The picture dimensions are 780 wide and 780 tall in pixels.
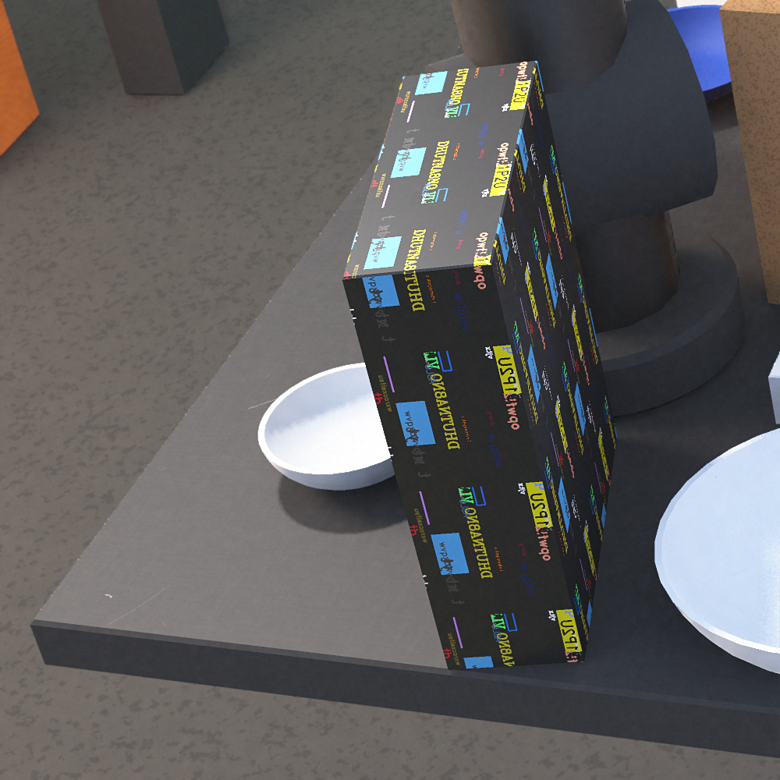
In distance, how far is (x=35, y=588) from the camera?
2.73 metres

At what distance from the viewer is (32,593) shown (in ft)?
8.93

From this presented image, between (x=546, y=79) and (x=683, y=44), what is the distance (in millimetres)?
68

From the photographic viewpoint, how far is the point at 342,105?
3.43 metres

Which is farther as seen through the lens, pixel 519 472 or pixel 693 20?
pixel 693 20

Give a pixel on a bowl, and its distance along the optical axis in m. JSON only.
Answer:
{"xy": [327, 432], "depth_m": 1.364}

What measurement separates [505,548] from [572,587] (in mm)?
40

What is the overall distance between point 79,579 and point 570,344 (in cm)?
27.7

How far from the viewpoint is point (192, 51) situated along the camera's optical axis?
355.2 cm

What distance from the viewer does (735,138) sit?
1523 millimetres

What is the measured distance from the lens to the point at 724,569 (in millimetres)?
1191

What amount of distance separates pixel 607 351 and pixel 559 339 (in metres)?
0.13

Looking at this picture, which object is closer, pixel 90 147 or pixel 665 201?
pixel 665 201

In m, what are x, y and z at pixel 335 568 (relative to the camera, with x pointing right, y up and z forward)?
(-0.026, -0.084, 1.280)

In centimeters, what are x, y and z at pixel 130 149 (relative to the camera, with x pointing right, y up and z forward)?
(-33.2, 30.8, 345.8)

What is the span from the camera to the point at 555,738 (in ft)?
7.79

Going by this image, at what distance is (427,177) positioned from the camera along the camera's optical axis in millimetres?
1135

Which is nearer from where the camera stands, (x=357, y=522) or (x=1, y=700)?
(x=357, y=522)
